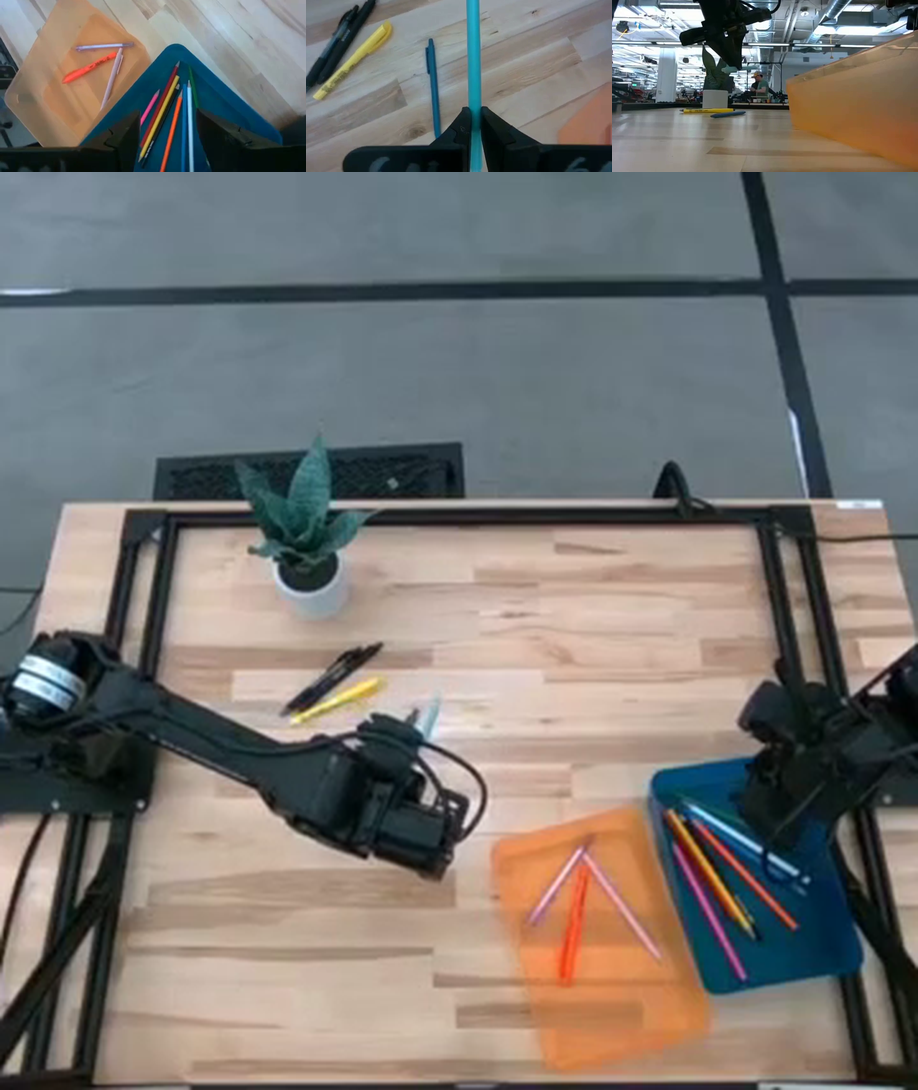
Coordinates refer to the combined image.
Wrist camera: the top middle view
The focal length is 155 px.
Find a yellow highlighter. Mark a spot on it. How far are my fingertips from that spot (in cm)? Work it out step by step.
Where the fingertips would meet: at (474, 114), depth ≈ 11.0 cm
Yellow highlighter: at (353, 62), depth ≈ 20.5 cm
Ahead = object depth − fingertip depth = 20.5 − 11.0 = 9.5 cm
Right of the fingertips ≈ -15.3 cm
Down from the fingertips ≈ -5.3 cm
Total distance = √(ahead² + right² + down²) = √(9.5² + (-15.3)² + (-5.3)²) = 18.8 cm
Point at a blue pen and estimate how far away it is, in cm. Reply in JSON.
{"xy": [433, 86], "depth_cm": 21.0}
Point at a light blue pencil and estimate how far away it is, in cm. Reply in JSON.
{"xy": [472, 52], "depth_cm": 10.3}
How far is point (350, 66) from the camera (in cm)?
20.4
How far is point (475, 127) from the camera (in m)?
0.101
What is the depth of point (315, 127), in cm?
19.3
